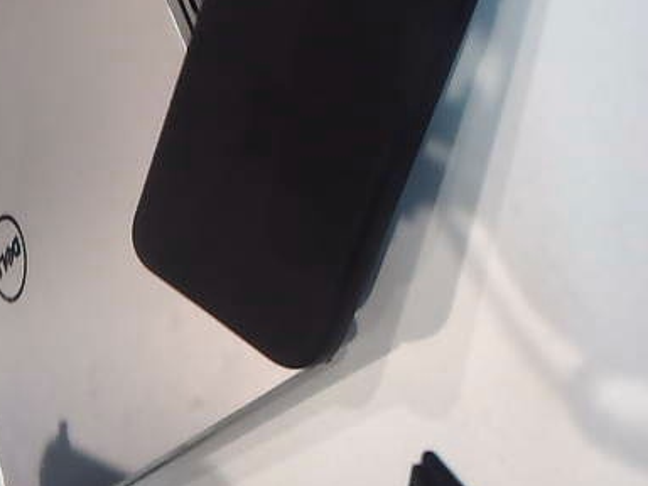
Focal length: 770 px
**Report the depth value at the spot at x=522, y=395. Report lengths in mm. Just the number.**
188

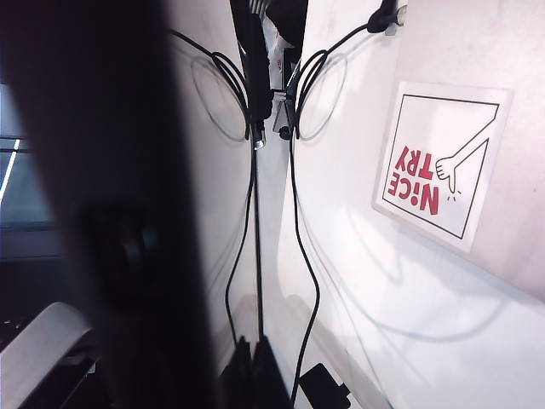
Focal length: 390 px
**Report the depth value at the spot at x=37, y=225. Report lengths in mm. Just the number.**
3402

